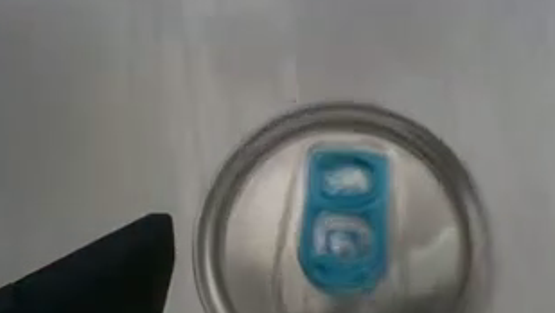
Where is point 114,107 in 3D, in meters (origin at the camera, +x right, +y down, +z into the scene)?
(-0.069, -0.021, 0.248)

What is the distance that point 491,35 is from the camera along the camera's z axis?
0.774 feet

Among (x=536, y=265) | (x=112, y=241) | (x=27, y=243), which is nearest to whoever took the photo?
(x=112, y=241)

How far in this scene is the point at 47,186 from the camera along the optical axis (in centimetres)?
24.6

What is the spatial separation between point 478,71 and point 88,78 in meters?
0.16

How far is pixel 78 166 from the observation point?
246 mm

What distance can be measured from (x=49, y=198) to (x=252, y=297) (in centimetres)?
9.4

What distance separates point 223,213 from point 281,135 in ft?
0.13

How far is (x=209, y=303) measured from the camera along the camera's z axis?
0.23m

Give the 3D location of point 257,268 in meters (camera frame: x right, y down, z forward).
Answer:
(-0.008, 0.044, 0.231)

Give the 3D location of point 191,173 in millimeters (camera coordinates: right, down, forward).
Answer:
(-35, 7, 240)

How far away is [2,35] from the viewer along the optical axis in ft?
0.85

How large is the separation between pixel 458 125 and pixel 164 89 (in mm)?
123

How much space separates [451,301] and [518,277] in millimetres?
27

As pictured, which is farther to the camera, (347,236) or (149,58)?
(149,58)

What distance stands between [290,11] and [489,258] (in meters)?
0.13

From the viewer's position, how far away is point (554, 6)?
23.5cm

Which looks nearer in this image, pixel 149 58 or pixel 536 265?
pixel 536 265

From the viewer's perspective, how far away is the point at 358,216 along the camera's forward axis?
0.23 meters

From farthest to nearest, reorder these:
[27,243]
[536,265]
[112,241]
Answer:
[27,243]
[536,265]
[112,241]

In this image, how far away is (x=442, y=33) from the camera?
0.782 feet

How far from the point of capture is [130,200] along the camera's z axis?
241 mm
